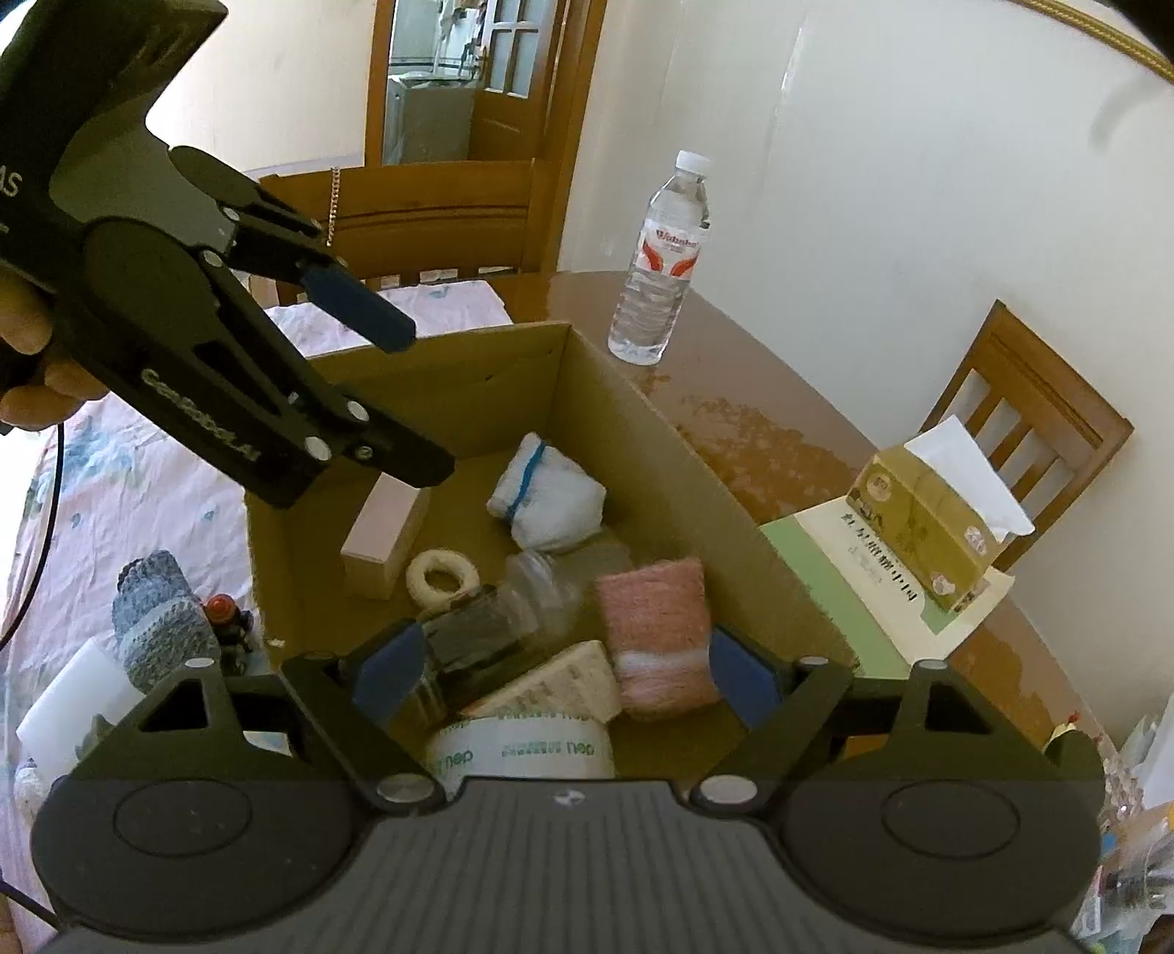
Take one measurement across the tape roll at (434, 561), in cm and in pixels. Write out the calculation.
Actual span ~ 4.1 cm
Edges: (409, 590), (470, 561)
Span in pixels = sqrt((470 - 409)**2 + (590 - 561)**2) = 68 px
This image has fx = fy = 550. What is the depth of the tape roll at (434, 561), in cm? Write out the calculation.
Distance = focal length * actual span / span in pixels = 550 * 4.1 / 68 = 33.2 cm
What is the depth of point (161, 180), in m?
0.111
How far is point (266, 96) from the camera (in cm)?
112.9
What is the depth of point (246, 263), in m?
0.167
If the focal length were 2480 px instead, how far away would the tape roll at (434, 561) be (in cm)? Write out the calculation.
Distance = focal length * actual span / span in pixels = 2480 * 4.1 / 68 = 149.5 cm
